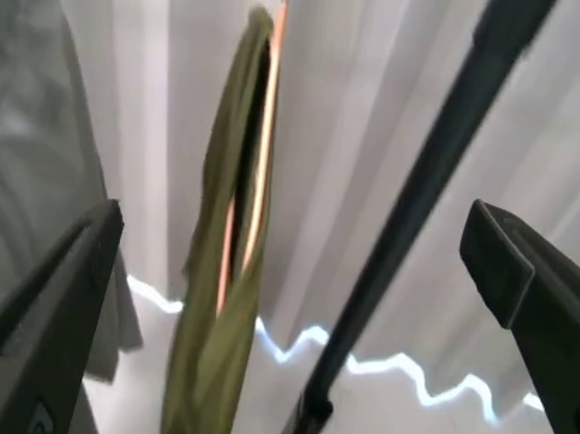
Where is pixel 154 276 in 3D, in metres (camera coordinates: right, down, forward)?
(-0.380, 0.168, 1.248)

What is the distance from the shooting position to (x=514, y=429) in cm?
130.4

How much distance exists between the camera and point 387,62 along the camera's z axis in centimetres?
77.7

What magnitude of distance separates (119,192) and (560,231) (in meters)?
0.97

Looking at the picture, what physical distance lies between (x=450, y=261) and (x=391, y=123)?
38.0cm

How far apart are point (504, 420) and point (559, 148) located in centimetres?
86.3

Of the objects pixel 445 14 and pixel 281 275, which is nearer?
pixel 445 14

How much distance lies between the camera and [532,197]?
0.91 metres

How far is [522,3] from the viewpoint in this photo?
0.626 feet

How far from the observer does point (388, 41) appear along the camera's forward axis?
752 mm

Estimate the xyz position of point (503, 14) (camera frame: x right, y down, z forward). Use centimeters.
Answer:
(8.6, -8.2, 19.0)

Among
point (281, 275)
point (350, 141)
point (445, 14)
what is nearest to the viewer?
point (445, 14)

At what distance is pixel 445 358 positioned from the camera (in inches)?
50.13

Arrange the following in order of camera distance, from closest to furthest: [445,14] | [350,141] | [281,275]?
1. [445,14]
2. [350,141]
3. [281,275]

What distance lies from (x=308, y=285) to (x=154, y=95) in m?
0.60

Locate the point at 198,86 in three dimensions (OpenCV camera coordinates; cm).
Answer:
(-17.3, -24.5, 84.8)

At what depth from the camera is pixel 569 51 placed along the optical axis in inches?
28.89

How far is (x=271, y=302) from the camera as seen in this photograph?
1.21 meters

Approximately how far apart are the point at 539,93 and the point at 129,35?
0.72 meters

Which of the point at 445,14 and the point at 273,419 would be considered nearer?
the point at 445,14

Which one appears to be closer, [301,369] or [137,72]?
[137,72]

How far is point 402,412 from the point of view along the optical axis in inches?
48.92

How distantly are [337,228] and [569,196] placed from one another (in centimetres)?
45.3
